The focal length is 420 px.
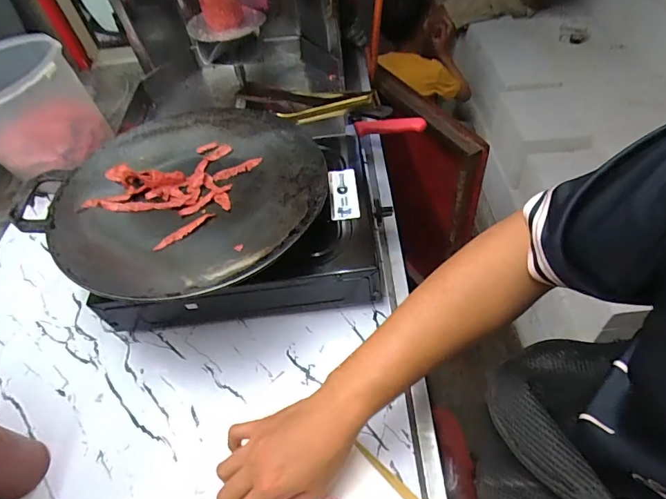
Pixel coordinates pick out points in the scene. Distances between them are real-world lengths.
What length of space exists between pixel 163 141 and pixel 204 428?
391mm

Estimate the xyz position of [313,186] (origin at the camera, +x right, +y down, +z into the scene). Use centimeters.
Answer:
(-2.3, -7.8, 53.3)

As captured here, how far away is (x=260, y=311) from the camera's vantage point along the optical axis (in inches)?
22.14

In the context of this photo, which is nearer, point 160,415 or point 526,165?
point 160,415

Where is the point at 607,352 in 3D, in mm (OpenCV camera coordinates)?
(257, 96, 374)

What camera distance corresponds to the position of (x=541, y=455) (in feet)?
0.93

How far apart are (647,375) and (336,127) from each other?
589 millimetres

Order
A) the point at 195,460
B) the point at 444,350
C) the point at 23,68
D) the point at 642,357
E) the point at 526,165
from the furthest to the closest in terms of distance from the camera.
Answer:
the point at 526,165 → the point at 23,68 → the point at 195,460 → the point at 444,350 → the point at 642,357

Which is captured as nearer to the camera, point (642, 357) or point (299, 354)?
point (642, 357)

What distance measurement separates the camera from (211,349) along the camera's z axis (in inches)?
22.12

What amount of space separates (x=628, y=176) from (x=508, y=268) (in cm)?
11.6

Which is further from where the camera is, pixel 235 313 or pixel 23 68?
pixel 23 68

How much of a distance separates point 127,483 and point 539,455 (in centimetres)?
41.9

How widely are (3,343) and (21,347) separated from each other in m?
0.03

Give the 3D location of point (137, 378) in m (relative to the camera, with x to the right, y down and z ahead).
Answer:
(-0.240, 0.160, 0.549)

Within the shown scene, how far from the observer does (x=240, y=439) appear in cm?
43.2

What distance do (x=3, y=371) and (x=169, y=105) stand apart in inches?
21.75

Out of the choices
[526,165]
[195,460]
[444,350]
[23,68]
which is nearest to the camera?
[444,350]

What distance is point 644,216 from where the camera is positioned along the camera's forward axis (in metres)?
0.28

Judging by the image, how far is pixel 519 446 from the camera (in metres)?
0.30

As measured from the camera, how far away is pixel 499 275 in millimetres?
364

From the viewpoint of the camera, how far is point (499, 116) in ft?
4.84

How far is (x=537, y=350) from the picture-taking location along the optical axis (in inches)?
15.67
